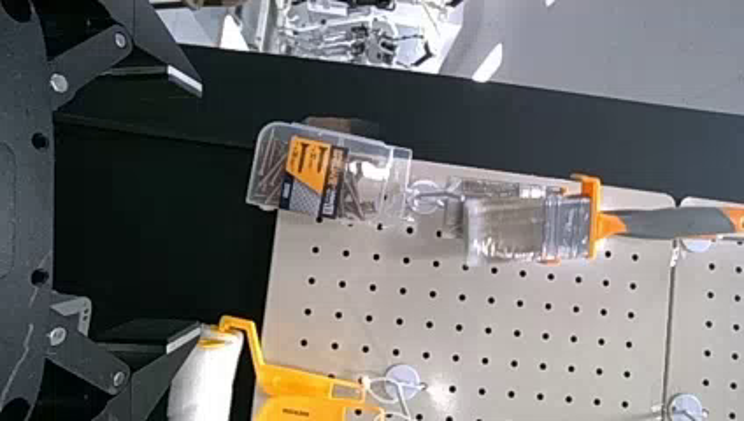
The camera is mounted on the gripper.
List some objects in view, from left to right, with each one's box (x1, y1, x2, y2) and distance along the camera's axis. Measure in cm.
1. yellow plastic tool: [219, 316, 367, 410], 32.1 cm
2. white pegboard: [263, 212, 672, 421], 37.3 cm
3. white suction cup hook: [384, 365, 423, 400], 35.7 cm
4. white suction cup hook: [407, 179, 461, 214], 36.6 cm
5. white pegboard: [667, 240, 744, 419], 38.1 cm
6. white suction cup hook: [681, 239, 712, 253], 38.6 cm

